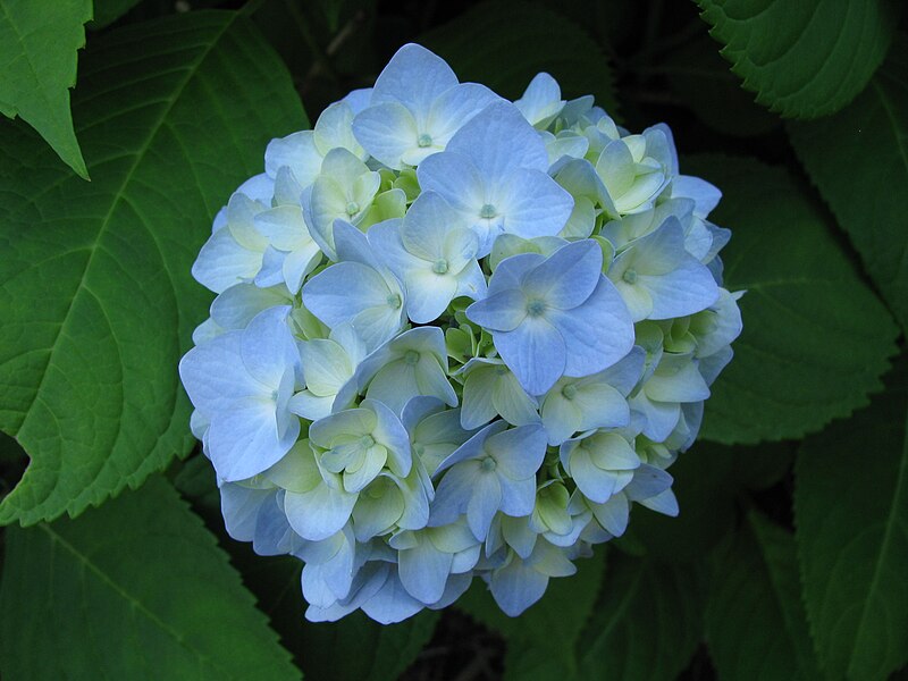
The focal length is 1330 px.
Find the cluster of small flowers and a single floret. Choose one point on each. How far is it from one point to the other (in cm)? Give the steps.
Cluster of small flowers: at (453, 339), depth ≈ 31.8 cm
Single floret: at (555, 316), depth ≈ 31.3 cm
Difference across the image ≈ 2.5 cm
Depth difference = 31.8 − 31.3 = 0.5 cm
Total distance = √(difference across the image² + depth difference²) = √(2.5² + 0.5²) = 2.5 cm
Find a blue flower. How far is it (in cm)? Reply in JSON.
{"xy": [245, 393], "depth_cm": 33.1}
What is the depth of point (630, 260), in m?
0.329
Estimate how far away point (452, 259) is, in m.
0.317
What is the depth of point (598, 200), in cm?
33.4
